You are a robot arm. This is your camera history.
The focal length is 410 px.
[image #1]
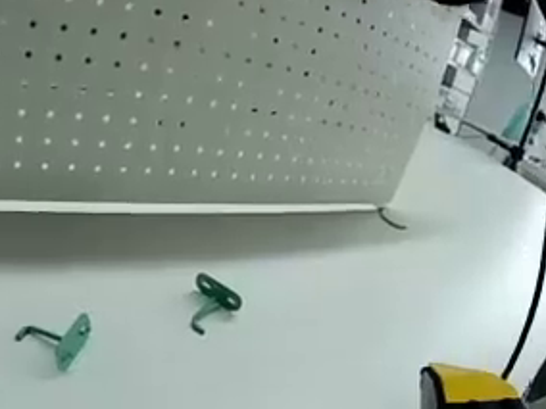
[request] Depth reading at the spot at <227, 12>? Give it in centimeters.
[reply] From the look of it, the spot at <227, 12> is 34.6 centimeters from the camera.
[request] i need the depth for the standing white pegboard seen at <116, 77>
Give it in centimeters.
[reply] The range from the camera to the standing white pegboard seen at <116, 77> is 32.3 centimeters.
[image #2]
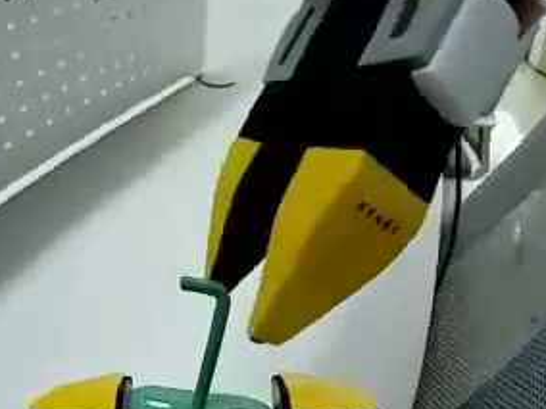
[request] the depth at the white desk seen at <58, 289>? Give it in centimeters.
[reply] From the look of it, the white desk seen at <58, 289> is 25.6 centimeters from the camera.
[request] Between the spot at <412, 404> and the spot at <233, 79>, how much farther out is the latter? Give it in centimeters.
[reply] How much farther the spot at <233, 79> is than the spot at <412, 404> from the camera: 35.6 centimeters.
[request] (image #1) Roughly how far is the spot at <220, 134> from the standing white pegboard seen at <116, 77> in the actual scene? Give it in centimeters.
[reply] Taking depth into account, the spot at <220, 134> and the standing white pegboard seen at <116, 77> are 12.8 centimeters apart.
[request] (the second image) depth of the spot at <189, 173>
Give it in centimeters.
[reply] Relative to the camera, the spot at <189, 173> sits at a depth of 38.3 centimeters.
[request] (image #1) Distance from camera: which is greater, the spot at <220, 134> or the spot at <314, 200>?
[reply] Of the spot at <220, 134> and the spot at <314, 200>, the more distant from the viewpoint is the spot at <314, 200>.
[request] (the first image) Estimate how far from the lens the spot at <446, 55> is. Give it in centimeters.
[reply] The depth of the spot at <446, 55> is 55.5 centimeters.
